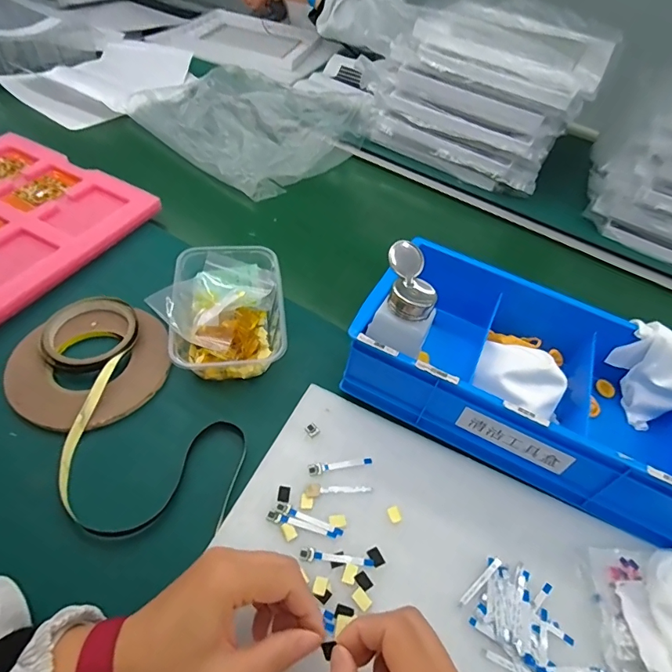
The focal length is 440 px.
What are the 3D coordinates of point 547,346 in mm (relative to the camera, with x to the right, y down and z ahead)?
(252, 13, 525)

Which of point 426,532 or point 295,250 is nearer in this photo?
point 426,532

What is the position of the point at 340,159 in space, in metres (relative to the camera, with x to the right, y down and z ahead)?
(0.008, -0.314, 0.784)

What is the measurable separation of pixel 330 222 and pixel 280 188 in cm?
10.2

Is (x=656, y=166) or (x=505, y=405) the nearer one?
(x=505, y=405)

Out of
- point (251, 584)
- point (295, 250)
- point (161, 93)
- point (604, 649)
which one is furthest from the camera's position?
point (161, 93)

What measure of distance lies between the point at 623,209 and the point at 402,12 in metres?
0.475

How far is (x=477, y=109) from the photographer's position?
0.749 m

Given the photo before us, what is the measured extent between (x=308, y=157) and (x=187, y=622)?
2.307 feet

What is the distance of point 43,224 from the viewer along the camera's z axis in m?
0.570

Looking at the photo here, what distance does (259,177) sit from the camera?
688 millimetres

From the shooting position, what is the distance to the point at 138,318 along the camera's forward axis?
1.603ft

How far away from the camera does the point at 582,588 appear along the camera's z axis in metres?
0.358

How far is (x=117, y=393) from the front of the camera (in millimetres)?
434

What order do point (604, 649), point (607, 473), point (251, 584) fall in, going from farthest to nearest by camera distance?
point (607, 473) → point (604, 649) → point (251, 584)

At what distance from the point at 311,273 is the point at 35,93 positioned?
2.158 ft

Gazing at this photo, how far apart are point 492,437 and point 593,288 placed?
1.859 feet

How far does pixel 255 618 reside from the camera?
30.8 cm

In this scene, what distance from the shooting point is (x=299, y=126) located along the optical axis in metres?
0.792

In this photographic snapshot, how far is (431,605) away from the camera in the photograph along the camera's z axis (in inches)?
13.53

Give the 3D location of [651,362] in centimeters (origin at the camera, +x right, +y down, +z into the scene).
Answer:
(33.7, 2.8, 47.1)

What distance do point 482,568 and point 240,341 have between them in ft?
0.990

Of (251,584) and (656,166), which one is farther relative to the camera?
(656,166)
